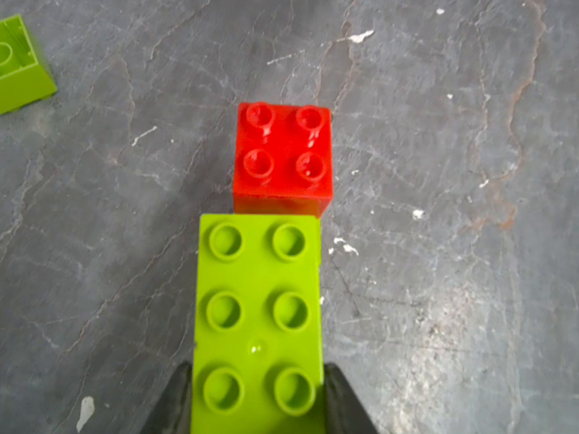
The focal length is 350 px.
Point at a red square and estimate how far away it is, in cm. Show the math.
Pixel: (283, 173)
Endpoints: (236, 157), (331, 161)
Size in pixels = √((331 − 236)² + (161 − 157)²) = 95 px
True size ≈ 3.0 cm
Depth = focal length × true size ÷ size in pixels = 350 × 3.0 ÷ 95 = 11.1 cm
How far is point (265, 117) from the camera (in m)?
0.116
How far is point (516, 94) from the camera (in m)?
0.194
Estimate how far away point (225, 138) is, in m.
0.178
